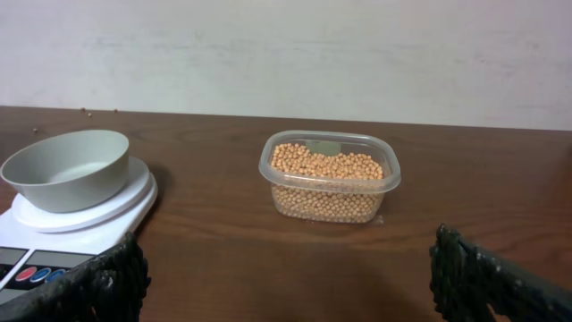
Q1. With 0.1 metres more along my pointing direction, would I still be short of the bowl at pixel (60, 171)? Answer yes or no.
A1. Yes

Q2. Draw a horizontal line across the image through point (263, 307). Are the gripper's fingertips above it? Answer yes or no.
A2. Yes

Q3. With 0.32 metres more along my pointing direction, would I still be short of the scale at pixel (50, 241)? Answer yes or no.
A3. No

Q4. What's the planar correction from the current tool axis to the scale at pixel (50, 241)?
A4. 0.235 metres left, 0.123 metres down

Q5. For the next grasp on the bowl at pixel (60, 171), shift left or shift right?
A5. Left

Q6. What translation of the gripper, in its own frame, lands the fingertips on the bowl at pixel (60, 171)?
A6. 0.275 metres left, 0.088 metres down, 0.240 metres forward

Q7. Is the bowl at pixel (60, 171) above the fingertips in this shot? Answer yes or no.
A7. Yes

